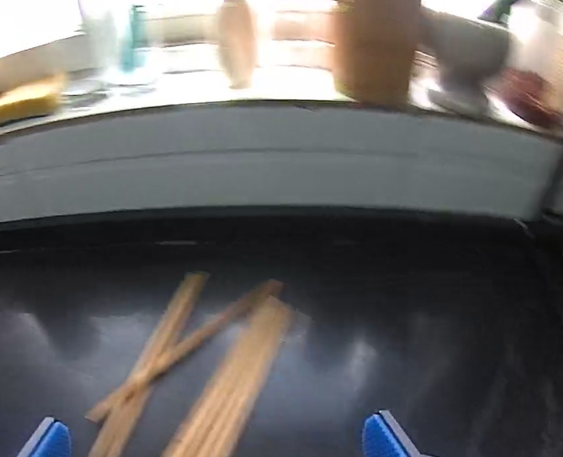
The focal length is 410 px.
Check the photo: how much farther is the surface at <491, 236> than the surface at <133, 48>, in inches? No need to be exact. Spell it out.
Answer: four inches
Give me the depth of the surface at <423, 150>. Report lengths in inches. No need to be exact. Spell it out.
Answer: seventeen inches
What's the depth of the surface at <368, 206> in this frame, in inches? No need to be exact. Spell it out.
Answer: nineteen inches
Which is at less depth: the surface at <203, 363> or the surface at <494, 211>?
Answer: the surface at <203, 363>
